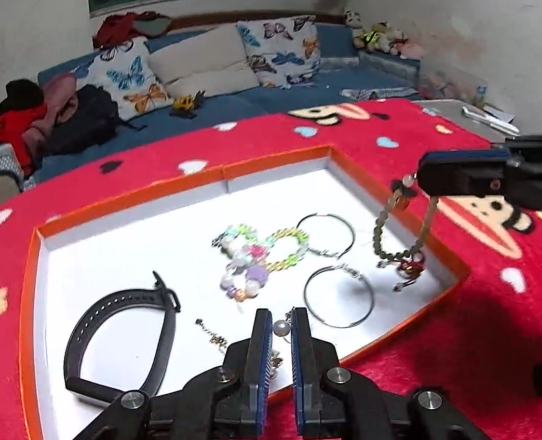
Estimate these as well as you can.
Depth comparison between the orange-rimmed tray located at (33, 290) and the sofa located at (235, 107): which is farther?
=> sofa
Depth comparison between the spot at pixel (375, 50) and the red blanket located at (500, 362): which is farther?
=> spot at pixel (375, 50)
Depth comparison between the spot at pixel (105, 91) and the spot at pixel (129, 357): which is farther?
=> spot at pixel (105, 91)
Depth comparison between the spot at pixel (195, 14) and the spot at pixel (357, 335): which is farther?
=> spot at pixel (195, 14)
Depth comparison between the spot at pixel (212, 113) and the spot at pixel (271, 224): which is farther?
=> spot at pixel (212, 113)
How much is the distance from the red blanket located at (500, 362) to the sofa located at (235, 107)? (in cm)
=> 142.8
